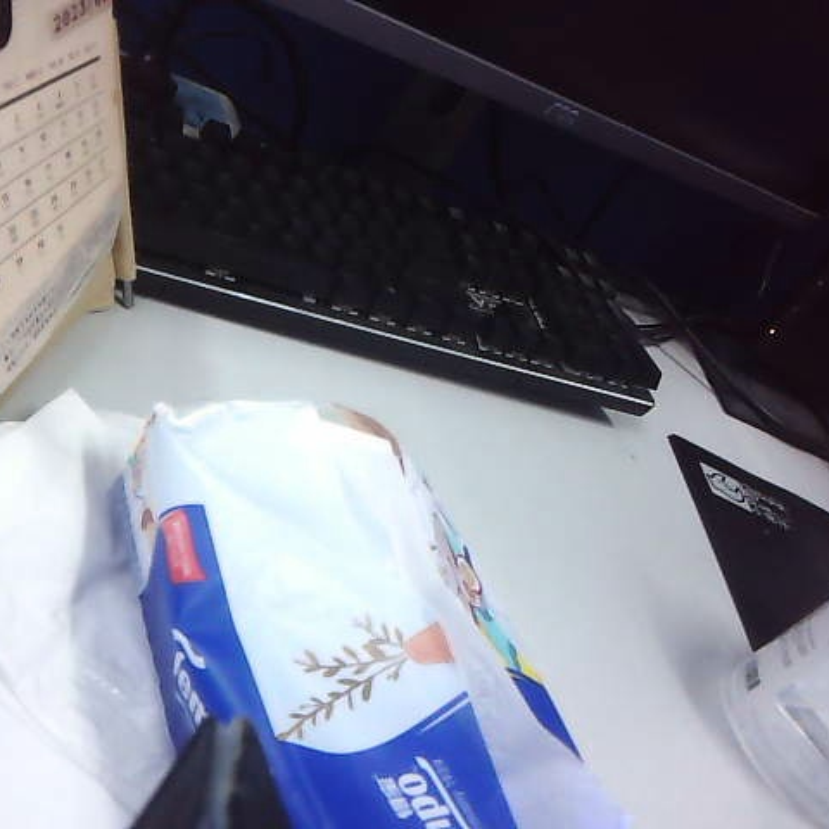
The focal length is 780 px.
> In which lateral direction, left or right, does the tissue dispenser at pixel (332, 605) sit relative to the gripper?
Right.
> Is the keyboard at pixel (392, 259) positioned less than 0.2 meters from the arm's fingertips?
No.
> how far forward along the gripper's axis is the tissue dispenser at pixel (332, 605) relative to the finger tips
~0.099 meters.
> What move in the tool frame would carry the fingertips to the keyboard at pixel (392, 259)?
Right 0.058 meters / down 0.061 meters / forward 0.377 meters.
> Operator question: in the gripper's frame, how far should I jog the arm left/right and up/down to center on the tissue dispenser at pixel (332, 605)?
Right 0.016 meters / down 0.070 meters.
